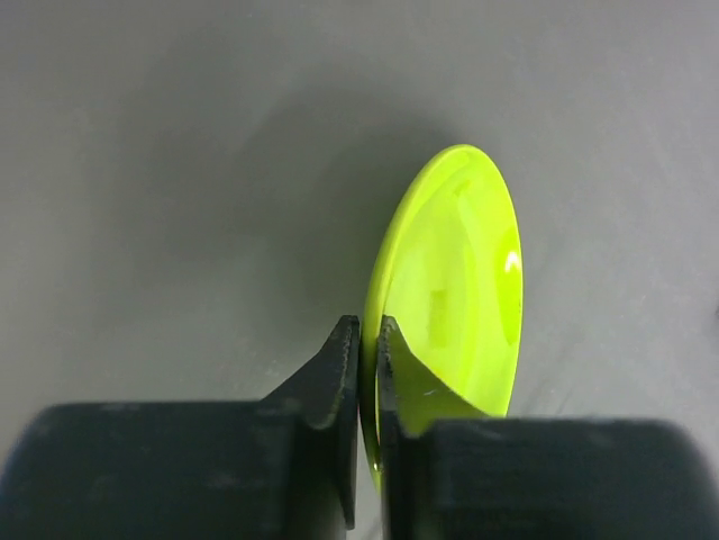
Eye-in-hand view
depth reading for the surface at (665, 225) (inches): 12
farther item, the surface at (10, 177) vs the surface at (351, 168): surface at (351, 168)
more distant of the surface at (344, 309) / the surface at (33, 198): surface at (344, 309)
